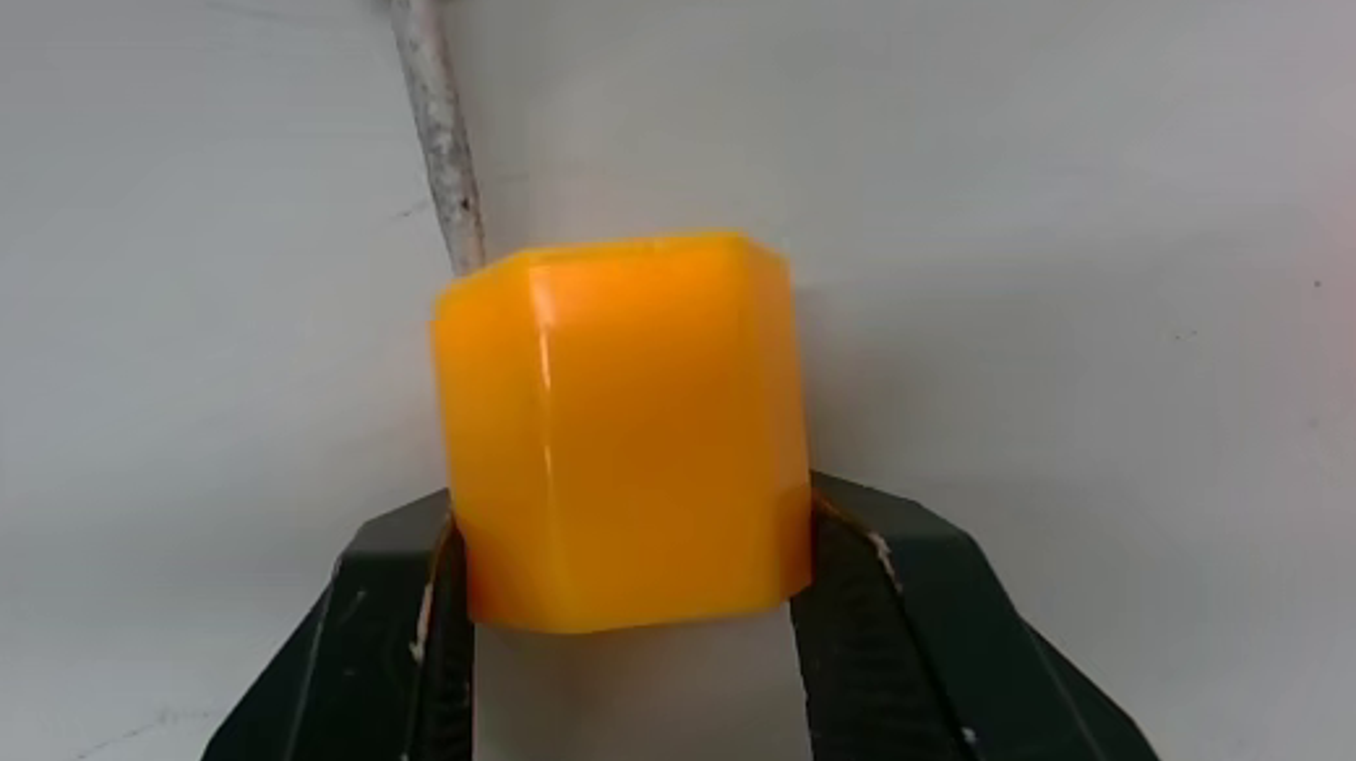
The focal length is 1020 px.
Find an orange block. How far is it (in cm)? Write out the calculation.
Location: (619, 381)
Edge pixels: (603, 245), (645, 623)
Apparent size = √((645 - 603)² + (623 - 245)²) = 380 px
True size ≈ 3.0 cm
Distance from the camera = focal length · true size / apparent size = 1020 · 3.0 / 380 = 8.1 cm
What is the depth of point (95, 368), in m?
0.103
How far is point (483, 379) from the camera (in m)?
0.085
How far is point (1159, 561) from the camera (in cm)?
10.0
